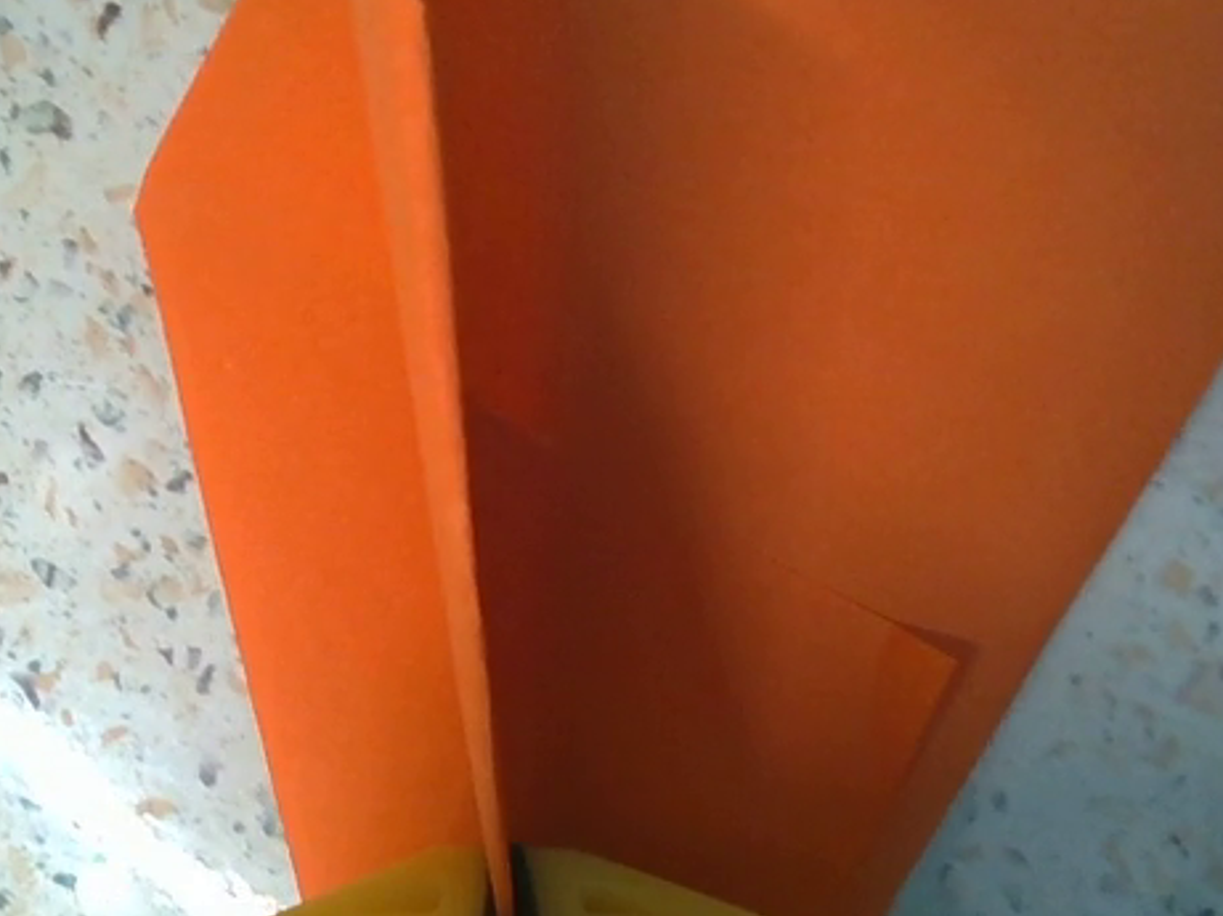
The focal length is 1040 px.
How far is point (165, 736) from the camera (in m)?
0.103
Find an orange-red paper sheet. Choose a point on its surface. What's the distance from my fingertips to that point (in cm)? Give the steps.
Where the fingertips would meet: at (510, 898), depth ≈ 9.3 cm
Orange-red paper sheet: at (707, 277), depth ≈ 9.2 cm
Ahead = object depth - fingertip depth = 9.2 - 9.3 = -0.1 cm
Right of the fingertips ≈ 1.7 cm
Down from the fingertips ≈ -5.5 cm
Straight-line distance = sqrt(ahead^2 + right^2 + down^2) = sqrt((-0.1)^2 + 1.7^2 + (-5.5)^2) = 5.8 cm
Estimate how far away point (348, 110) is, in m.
0.099
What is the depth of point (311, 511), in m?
0.099
